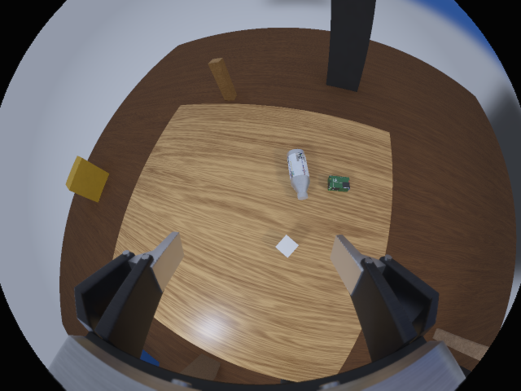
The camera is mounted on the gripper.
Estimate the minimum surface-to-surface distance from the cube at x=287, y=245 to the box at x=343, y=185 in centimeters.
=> 19.0 centimeters
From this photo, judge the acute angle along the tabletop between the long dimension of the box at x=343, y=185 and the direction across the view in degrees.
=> 8 degrees
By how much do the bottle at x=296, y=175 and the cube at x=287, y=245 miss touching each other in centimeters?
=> 10.9 centimeters
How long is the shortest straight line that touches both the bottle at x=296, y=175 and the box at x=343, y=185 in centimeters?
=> 5.9 centimeters
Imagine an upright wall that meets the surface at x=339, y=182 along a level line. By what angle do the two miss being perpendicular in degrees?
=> 0 degrees
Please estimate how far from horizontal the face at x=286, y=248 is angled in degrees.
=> 0 degrees
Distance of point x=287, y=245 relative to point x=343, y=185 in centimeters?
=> 24.3 centimeters
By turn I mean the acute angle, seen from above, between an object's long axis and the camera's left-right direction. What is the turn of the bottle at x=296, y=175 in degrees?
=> 86 degrees
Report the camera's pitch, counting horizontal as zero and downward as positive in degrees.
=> 69 degrees
